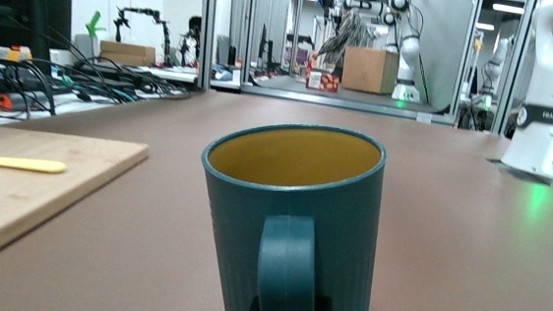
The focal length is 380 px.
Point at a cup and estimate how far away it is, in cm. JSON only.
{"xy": [295, 189], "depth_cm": 12.4}
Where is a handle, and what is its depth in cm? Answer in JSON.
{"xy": [286, 246], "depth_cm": 11.4}
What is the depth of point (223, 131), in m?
0.805
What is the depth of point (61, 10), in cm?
108.6
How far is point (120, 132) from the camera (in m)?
0.682
